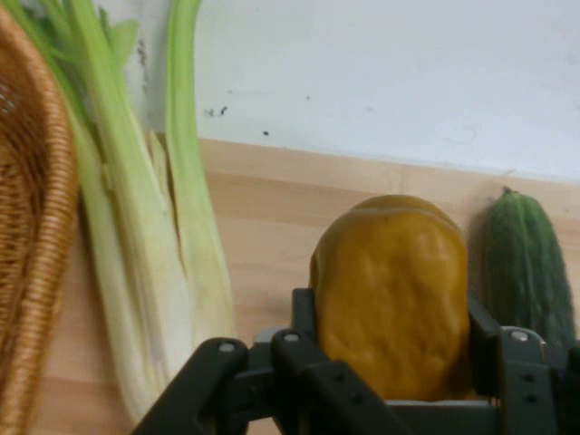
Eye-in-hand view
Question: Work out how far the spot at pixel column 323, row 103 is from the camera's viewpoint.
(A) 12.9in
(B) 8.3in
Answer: A

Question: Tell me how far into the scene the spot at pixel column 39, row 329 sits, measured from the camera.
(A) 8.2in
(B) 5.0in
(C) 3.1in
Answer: A

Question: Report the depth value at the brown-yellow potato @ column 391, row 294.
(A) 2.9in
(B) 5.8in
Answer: B

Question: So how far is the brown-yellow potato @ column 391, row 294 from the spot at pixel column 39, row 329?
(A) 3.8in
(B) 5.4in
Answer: B

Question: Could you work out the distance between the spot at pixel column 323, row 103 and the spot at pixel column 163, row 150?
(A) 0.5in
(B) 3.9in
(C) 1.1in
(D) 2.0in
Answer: B

